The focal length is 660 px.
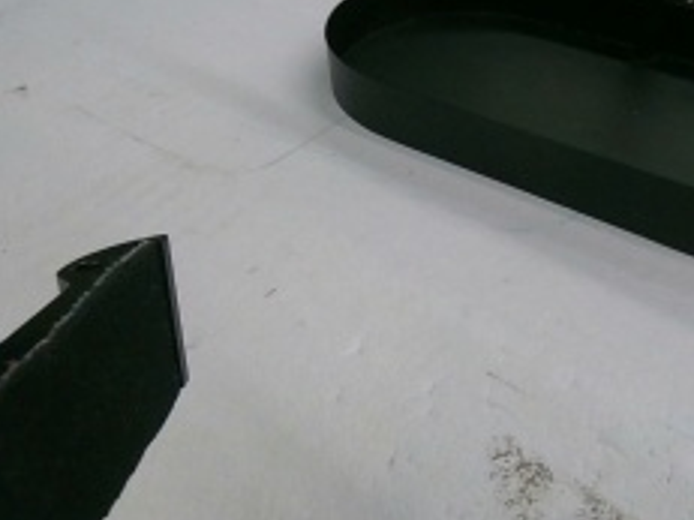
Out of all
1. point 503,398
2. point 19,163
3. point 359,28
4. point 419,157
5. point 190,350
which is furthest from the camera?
point 359,28

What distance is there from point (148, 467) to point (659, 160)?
0.235 m

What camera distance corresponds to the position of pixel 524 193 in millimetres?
269

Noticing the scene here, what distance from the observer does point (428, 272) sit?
0.241 m

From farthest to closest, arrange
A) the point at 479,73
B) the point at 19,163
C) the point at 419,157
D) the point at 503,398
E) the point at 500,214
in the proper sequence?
the point at 479,73, the point at 19,163, the point at 419,157, the point at 500,214, the point at 503,398

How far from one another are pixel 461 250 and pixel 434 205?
0.097 ft

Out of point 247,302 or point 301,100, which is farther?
point 301,100

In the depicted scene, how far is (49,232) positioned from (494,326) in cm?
18.1

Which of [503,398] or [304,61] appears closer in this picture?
[503,398]

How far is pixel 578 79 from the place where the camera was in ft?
1.094

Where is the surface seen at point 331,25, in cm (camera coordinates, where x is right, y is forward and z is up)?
(-0.7, 34.3, 12.4)

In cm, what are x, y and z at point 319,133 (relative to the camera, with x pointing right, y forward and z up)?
(-1.2, 31.5, 6.1)

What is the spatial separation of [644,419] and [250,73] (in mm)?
272

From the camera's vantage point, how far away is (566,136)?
29.6 centimetres

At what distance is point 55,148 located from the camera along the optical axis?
323mm

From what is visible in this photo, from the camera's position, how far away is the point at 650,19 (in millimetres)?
331

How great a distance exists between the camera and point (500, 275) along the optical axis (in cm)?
23.6

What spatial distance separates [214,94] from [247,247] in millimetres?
127

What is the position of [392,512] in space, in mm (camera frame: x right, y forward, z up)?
(13, 176, -67)

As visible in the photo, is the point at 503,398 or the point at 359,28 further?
the point at 359,28

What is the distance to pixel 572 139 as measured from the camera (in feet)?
0.961

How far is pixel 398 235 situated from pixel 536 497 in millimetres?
114

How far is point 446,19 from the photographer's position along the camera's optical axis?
0.391m
